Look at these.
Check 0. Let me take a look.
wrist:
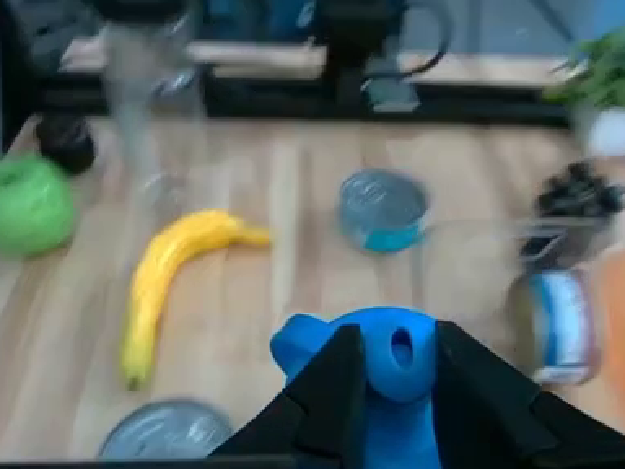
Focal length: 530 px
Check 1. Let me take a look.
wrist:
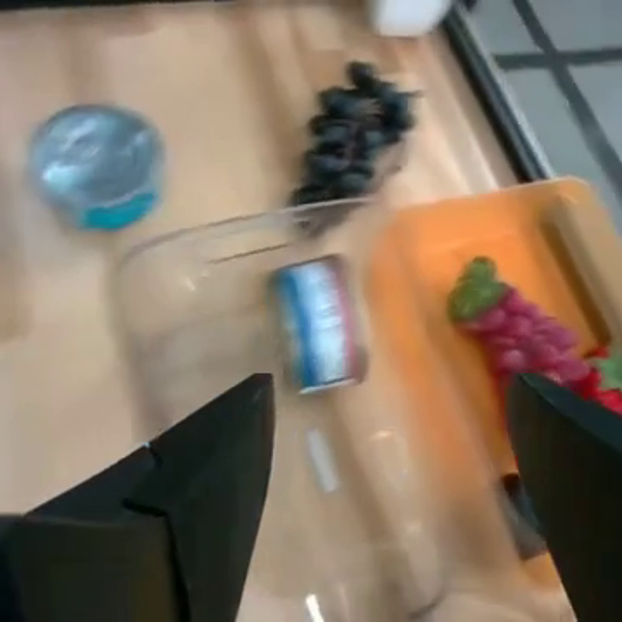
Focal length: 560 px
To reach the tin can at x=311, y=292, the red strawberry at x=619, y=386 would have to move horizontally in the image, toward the left.
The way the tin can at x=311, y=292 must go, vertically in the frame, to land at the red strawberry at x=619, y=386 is down.
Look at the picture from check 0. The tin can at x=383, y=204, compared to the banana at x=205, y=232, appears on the right side in the image.
